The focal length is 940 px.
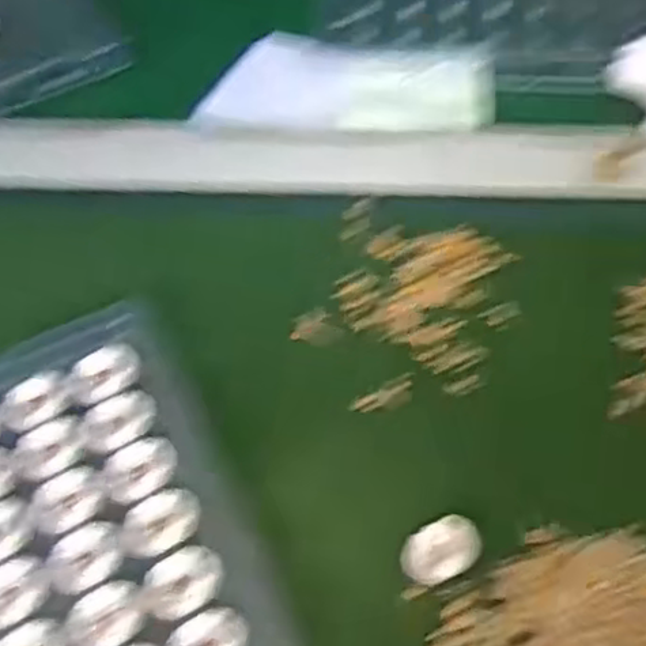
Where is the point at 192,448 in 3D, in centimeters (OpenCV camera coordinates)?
(-5.7, 5.5, 41.5)

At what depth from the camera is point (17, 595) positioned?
1.264 ft

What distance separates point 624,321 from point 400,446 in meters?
0.125

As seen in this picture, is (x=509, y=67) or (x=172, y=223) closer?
(x=172, y=223)

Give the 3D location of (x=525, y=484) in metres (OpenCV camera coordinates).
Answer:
(0.087, 0.070, 0.402)

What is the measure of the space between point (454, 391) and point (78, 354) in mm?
177

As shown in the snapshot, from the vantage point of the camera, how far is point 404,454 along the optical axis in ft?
1.358

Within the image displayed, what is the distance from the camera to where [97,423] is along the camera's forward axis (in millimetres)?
429

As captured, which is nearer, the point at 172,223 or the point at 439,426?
the point at 439,426

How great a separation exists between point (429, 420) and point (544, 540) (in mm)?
76

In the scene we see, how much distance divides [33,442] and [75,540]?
5.4 cm

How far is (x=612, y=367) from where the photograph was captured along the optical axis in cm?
43.0

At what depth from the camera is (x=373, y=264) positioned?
0.474 m

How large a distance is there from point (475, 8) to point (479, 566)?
0.392 m

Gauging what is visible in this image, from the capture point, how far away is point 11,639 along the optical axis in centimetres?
37.4

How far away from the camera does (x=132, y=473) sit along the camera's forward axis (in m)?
0.413

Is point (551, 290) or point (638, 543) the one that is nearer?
point (638, 543)

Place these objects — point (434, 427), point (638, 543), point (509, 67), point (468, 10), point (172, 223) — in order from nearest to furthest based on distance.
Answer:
1. point (638, 543)
2. point (434, 427)
3. point (172, 223)
4. point (509, 67)
5. point (468, 10)

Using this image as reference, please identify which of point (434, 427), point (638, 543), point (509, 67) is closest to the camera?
point (638, 543)

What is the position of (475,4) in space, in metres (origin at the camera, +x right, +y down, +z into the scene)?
(0.102, -0.212, 0.621)

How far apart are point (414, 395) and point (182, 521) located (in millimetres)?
117

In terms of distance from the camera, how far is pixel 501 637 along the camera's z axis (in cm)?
35.8

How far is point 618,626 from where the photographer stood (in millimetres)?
347
